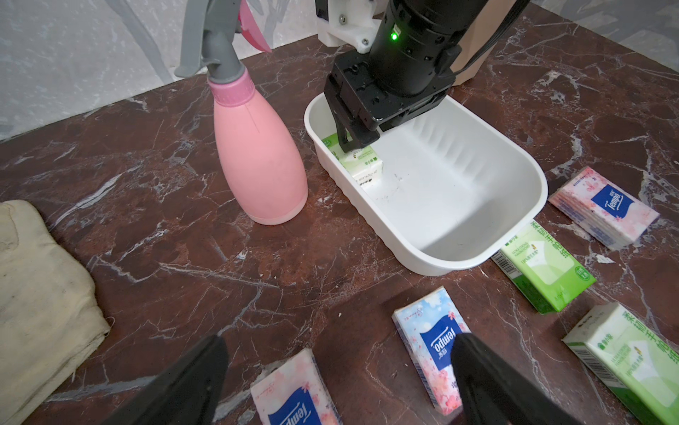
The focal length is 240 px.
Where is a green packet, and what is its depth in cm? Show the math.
Pixel: (548, 275)
Edge pixels: (520, 290), (565, 249)
Span in pixels = √((565 - 520)² + (290 - 249)²) = 61 px
True span ≈ 5.6 cm
Distance = focal length × true span / span in pixels = 240 × 5.6 / 61 = 22.0 cm
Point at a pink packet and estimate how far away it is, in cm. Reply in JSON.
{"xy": [291, 396], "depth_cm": 17.9}
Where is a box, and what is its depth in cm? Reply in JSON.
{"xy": [430, 322], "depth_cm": 20.1}
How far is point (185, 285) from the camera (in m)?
0.252
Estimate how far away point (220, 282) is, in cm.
25.3
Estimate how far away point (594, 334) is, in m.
0.195
